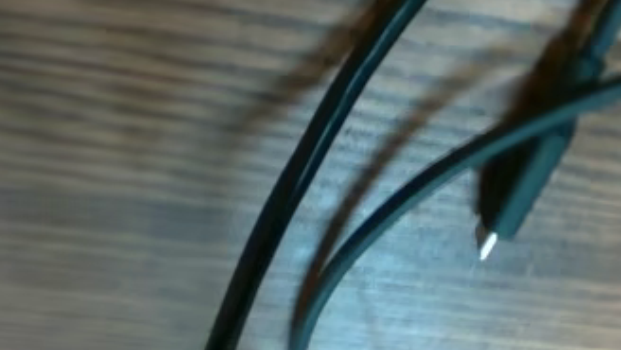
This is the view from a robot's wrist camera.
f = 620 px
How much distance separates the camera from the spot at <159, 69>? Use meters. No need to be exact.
~0.11 m
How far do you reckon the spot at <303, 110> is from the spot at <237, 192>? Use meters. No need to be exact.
~0.02 m
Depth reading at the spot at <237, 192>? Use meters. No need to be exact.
~0.12 m
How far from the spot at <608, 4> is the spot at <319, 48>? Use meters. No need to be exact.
~0.05 m
